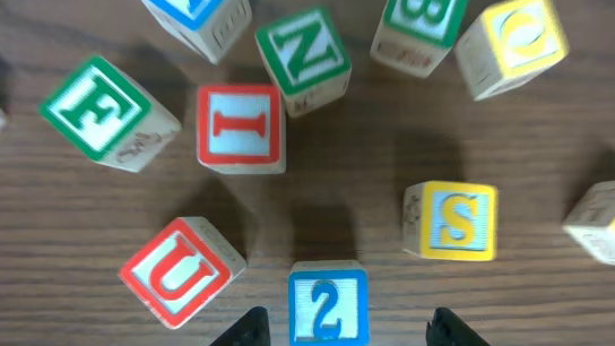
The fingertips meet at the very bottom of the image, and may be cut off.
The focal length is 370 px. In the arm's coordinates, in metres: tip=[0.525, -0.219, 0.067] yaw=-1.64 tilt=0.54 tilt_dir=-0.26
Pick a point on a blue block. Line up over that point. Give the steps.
Blue block: pixel (327, 291)
Spot straight below the gripper: (330, 298)
Error right in the image ≈ -0.001 m
Error up in the image ≈ 0.002 m
Image right, in the arm's axes = (cos(yaw), sin(yaw)) = (cos(-1.64), sin(-1.64)) = (-0.069, -0.998)
Image up, in the arm's axes = (-sin(yaw), cos(yaw)) = (0.998, -0.069)
Move = error right * image right + error up * image up = -0.001 * (-0.069, -0.998) + 0.002 * (0.998, -0.069) = (0.002, 0.001) m
Goal = tip + move = (0.525, -0.219) + (0.002, 0.001) = (0.527, -0.218) m
Distance to move = sqrt(0.002^2 + 0.001^2) = 0.002 m
Lined up before moving (within 0.02 m)? 0.002 < 0.02, so yes
